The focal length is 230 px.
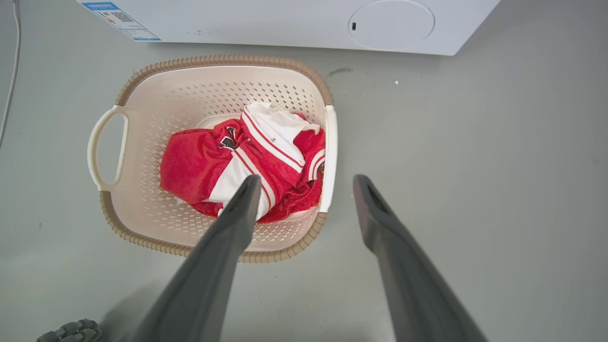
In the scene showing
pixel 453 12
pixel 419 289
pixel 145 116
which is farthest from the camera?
pixel 145 116

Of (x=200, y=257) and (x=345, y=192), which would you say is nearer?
(x=200, y=257)

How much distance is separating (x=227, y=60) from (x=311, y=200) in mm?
233

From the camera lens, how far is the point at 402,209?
38.5 centimetres

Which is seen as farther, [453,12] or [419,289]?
[453,12]

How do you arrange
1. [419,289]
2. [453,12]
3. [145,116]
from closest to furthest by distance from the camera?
[419,289], [453,12], [145,116]

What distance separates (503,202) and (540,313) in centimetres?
17.7

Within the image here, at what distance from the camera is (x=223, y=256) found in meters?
0.072

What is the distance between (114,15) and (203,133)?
10.72 inches

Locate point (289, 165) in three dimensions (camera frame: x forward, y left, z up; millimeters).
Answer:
(362, 19, 5)

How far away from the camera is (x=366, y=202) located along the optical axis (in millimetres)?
91

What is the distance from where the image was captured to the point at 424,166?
1.272ft

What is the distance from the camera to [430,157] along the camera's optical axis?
38.8cm

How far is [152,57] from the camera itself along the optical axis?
513 mm

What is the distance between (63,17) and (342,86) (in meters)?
0.795

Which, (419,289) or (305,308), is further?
(305,308)

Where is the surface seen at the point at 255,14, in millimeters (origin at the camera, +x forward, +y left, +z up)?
(350, 70, 232)

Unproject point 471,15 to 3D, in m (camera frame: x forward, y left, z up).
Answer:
(0.284, -0.215, 0.193)

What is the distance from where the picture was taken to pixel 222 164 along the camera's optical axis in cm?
36.8

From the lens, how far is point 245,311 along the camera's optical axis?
404 mm

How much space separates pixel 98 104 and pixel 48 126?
0.557ft

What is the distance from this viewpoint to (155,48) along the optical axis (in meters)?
0.515

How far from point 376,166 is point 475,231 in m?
0.183
